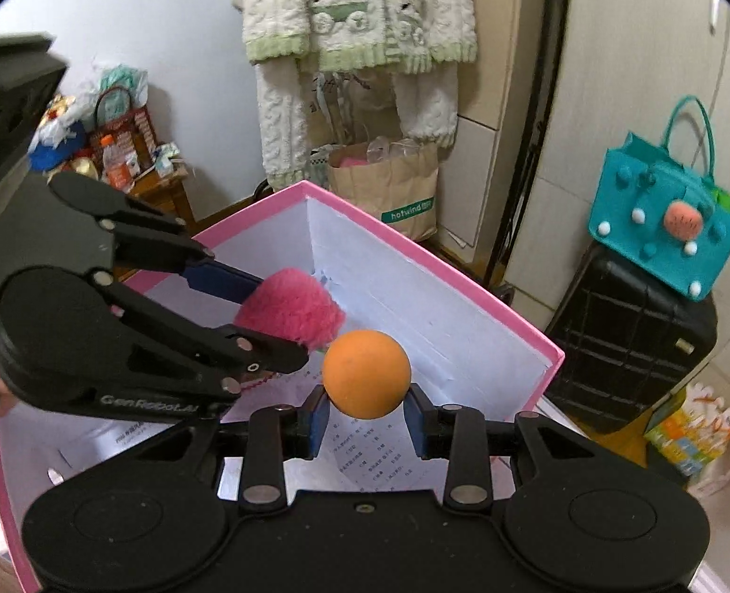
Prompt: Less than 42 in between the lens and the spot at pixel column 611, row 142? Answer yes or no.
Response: yes

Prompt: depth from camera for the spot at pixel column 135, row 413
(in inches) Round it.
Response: approximately 3 in

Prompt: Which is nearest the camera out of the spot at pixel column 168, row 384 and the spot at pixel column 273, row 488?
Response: the spot at pixel column 273, row 488

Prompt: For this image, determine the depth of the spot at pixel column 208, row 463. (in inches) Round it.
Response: approximately 3 in

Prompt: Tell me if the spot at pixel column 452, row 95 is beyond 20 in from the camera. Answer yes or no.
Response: yes

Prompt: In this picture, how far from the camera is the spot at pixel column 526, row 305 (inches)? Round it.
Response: approximately 41 in

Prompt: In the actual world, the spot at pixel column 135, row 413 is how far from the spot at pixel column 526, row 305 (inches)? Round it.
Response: approximately 44 in

